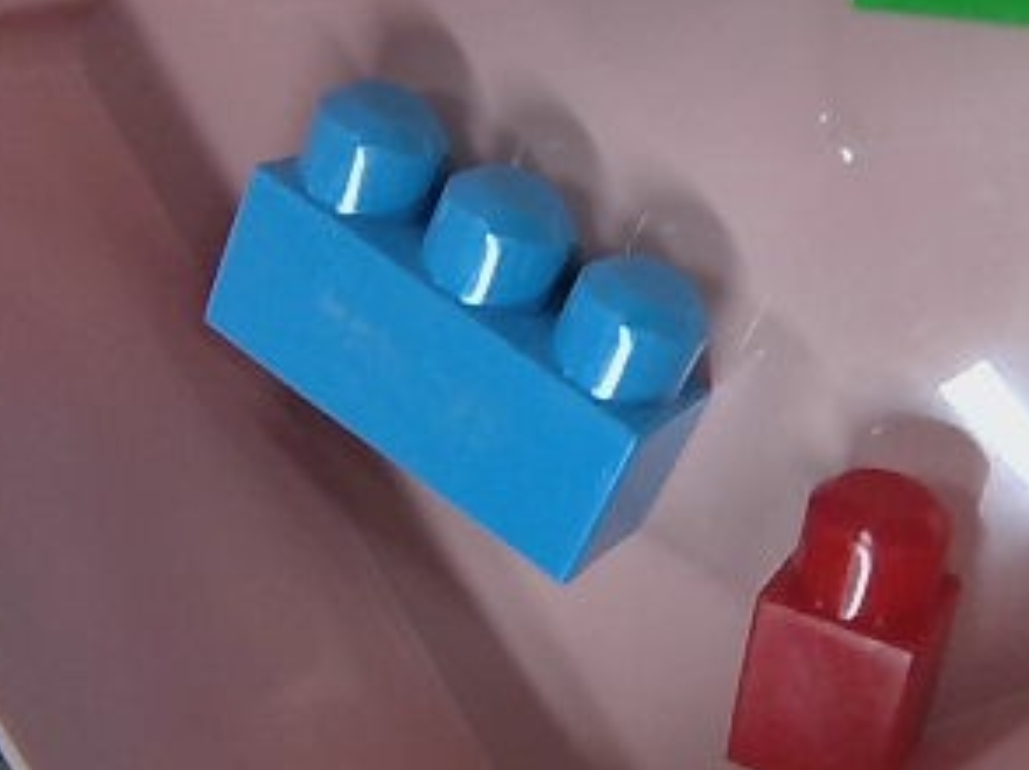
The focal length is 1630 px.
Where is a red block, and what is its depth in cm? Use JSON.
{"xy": [855, 617], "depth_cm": 29.3}
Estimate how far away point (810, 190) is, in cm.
30.3
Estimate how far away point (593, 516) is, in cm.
30.7
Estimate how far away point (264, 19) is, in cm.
34.4
